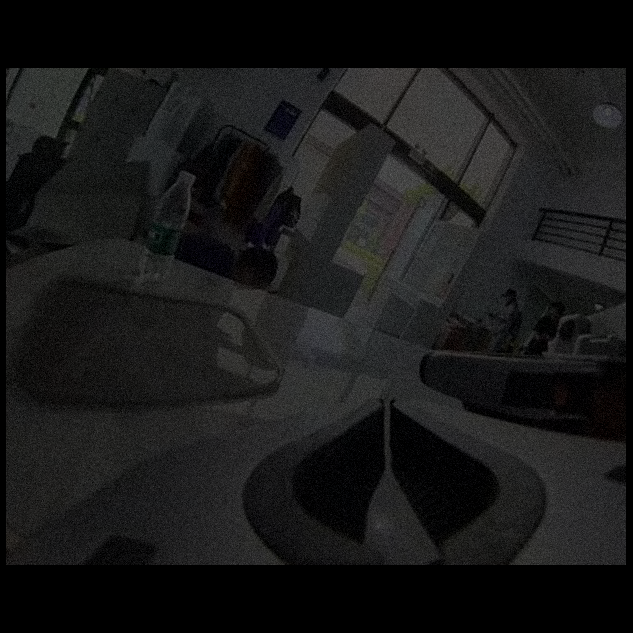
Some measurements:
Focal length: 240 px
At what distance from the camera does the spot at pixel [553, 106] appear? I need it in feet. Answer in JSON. {"value_ft": 7.3}
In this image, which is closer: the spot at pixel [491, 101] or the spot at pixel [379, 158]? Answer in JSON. {"value": "spot at pixel [379, 158]"}
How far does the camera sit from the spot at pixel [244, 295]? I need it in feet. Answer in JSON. {"value_ft": 2.2}
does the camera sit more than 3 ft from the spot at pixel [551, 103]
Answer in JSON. {"value": true}
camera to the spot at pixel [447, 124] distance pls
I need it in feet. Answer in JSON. {"value_ft": 9.6}
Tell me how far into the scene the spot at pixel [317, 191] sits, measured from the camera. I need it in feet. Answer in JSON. {"value_ft": 7.6}
